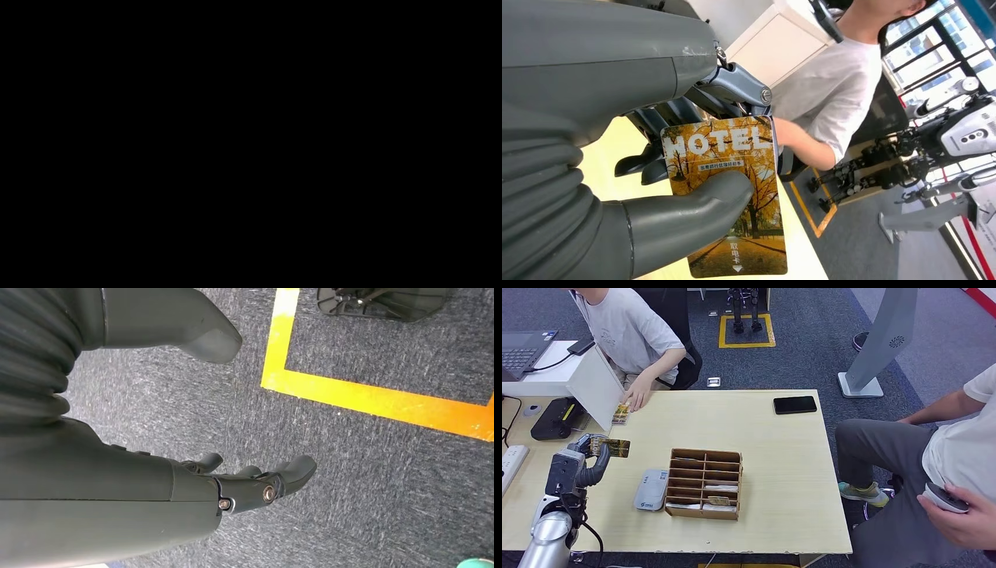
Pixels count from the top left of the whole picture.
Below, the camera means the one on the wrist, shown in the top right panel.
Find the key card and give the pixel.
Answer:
(765, 213)

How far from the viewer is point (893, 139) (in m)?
1.66
